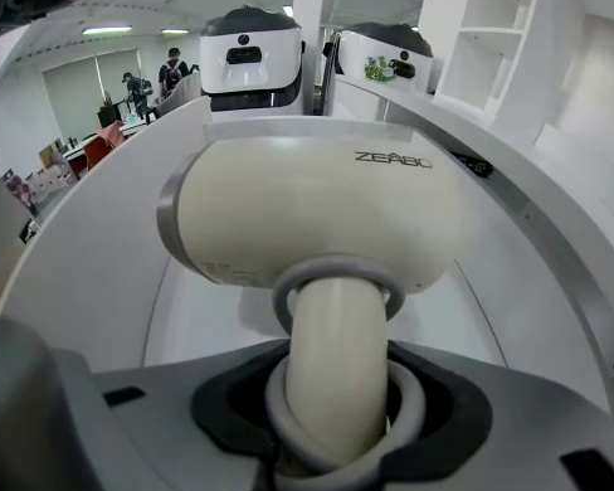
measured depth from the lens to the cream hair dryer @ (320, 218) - 7.4 cm
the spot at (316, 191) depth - 7.3 cm
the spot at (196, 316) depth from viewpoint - 13.2 cm
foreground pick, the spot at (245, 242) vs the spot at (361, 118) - the spot at (245, 242)
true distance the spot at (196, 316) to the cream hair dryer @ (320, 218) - 12.3 cm
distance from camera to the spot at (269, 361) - 7.7 cm
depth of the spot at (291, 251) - 8.2 cm
